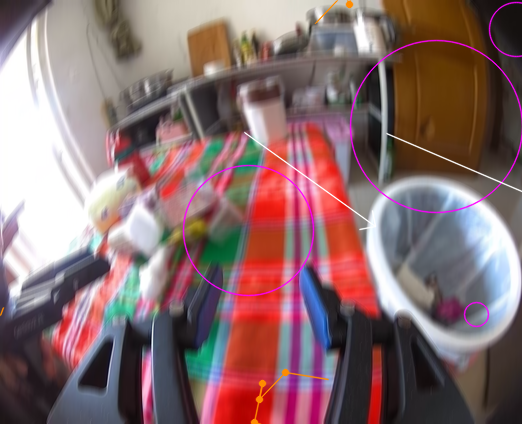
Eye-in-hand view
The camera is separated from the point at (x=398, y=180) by 0.98 metres.
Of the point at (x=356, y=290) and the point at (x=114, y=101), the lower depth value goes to the point at (x=356, y=290).
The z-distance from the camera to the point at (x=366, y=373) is 0.04 metres.
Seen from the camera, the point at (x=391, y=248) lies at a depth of 0.26 metres.
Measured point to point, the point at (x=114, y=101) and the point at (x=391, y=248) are 1.77 metres apart.
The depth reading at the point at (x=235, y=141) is 0.46 metres.
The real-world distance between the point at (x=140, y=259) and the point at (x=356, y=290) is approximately 0.26 metres.
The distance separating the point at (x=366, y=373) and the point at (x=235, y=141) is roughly 0.49 metres.
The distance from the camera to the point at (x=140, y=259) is 0.24 metres.
